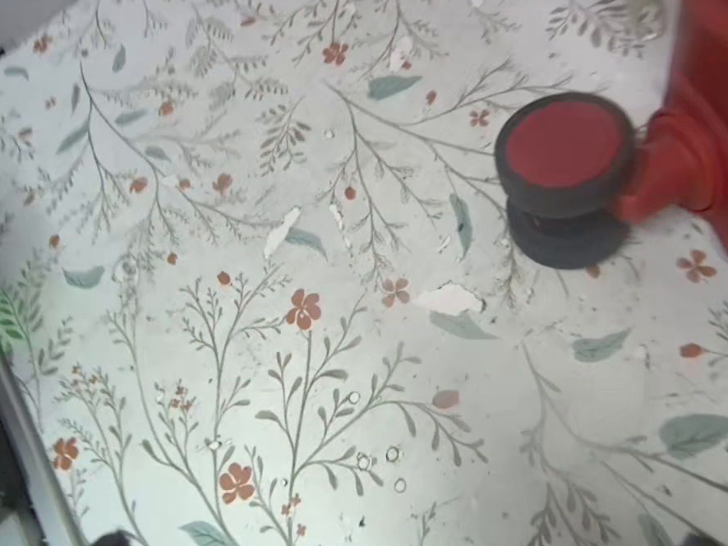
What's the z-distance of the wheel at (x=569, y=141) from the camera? 22.7 centimetres
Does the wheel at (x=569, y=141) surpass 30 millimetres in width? Yes
